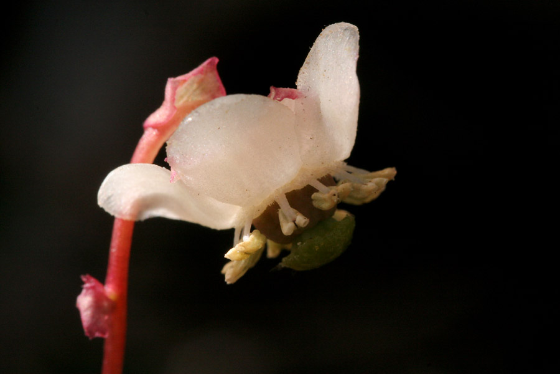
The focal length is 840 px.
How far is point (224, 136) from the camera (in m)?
0.039
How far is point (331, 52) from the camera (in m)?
0.041
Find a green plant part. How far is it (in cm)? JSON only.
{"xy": [321, 243], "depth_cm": 4.2}
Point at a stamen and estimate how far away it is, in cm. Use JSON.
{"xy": [366, 191], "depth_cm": 4.3}
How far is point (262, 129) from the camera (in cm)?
3.9
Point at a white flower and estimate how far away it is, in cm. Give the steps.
Pixel: (257, 155)
Opposite edges: (121, 217), (357, 103)
Apparent size = √((357 - 121)² + (217 - 103)²) = 262 px
Physical size ≈ 1.3 cm
Distance = focal length × physical size / apparent size = 840 × 1.3 / 262 = 4.2 cm
